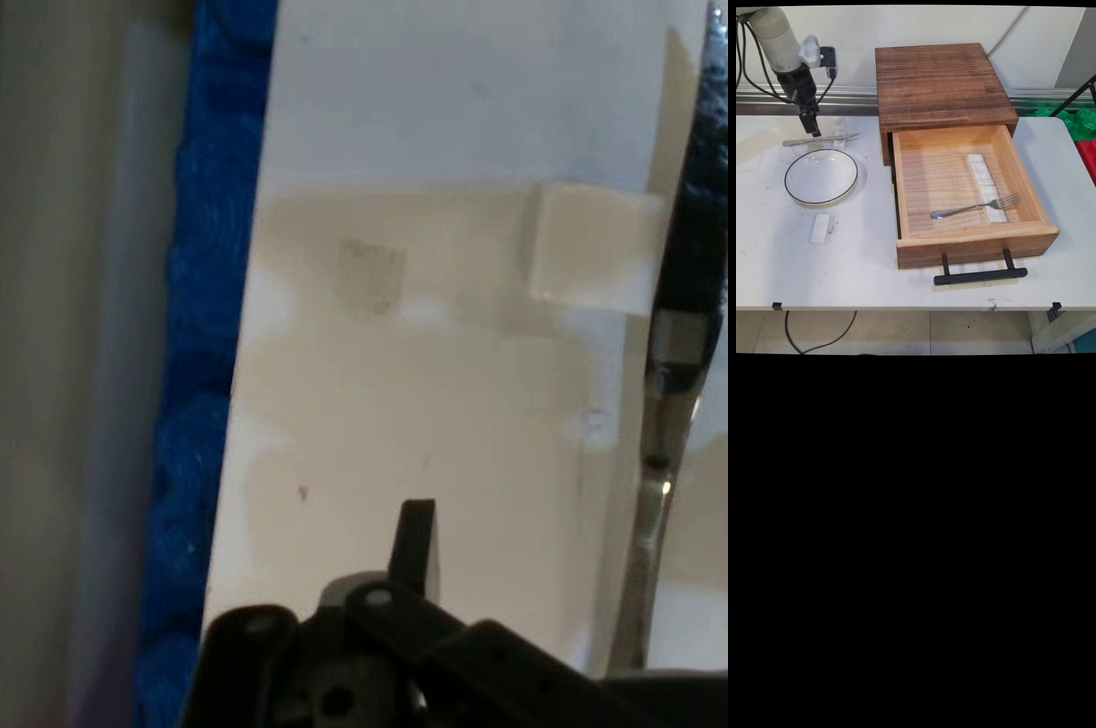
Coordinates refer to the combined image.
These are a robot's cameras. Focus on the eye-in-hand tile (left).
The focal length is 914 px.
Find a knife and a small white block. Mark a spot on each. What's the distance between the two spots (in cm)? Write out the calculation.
Knife: at (683, 381), depth ≈ 24.7 cm
Small white block: at (590, 267), depth ≈ 24.0 cm
Offset across the image ≈ 4.0 cm
Depth offset = 24.7 - 24.0 = 0.7 cm
Straight-line distance = √(offset across the image² + depth offset²) = √(4.0² + 0.7²) = 4.1 cm
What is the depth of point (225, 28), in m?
0.475
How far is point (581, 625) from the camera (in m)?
0.273
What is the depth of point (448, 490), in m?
0.271
